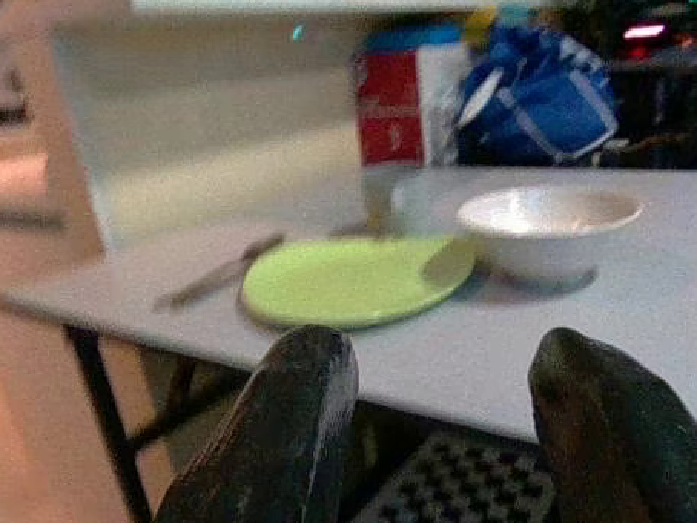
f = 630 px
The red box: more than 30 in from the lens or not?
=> yes
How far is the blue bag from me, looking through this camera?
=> 42.0 in
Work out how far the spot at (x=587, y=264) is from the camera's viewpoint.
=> 19.5 in
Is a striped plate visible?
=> no
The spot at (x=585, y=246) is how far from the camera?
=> 18.7 in
